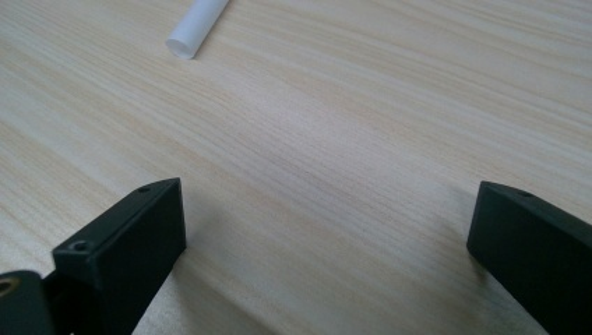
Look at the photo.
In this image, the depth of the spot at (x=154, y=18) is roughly 15 cm.
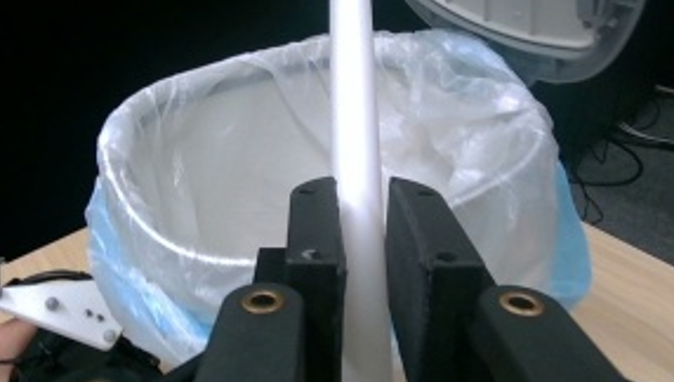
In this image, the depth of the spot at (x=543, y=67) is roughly 26 cm.
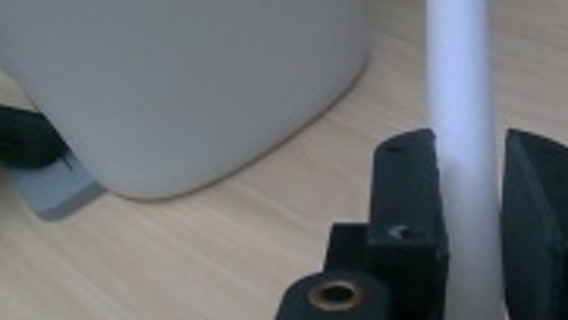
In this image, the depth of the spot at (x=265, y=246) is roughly 33 cm.
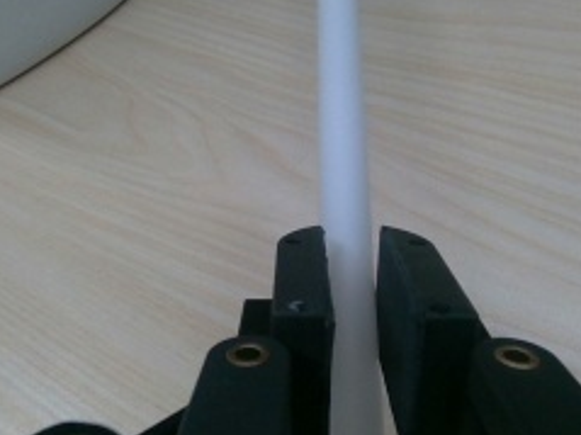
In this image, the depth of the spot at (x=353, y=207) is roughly 12 cm.
